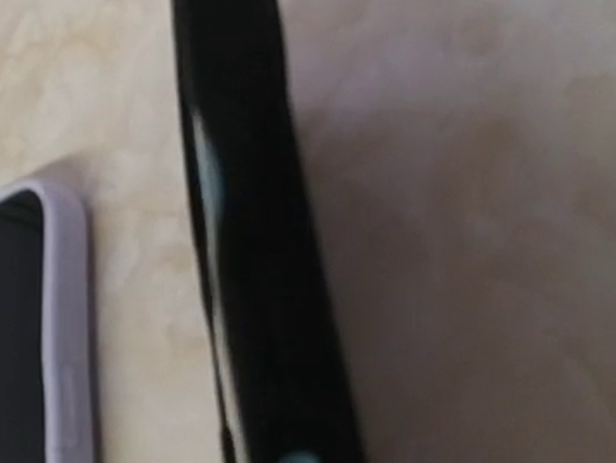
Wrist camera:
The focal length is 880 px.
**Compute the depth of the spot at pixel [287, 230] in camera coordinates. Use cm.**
The depth is 9.4 cm.

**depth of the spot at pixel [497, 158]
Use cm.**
That's 14.6 cm.

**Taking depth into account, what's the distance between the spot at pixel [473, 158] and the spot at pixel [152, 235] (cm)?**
7.5 cm

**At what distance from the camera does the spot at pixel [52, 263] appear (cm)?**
18.8 cm.

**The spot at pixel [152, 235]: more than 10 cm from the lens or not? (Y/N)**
Y

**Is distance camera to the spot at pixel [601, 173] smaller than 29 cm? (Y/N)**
Y

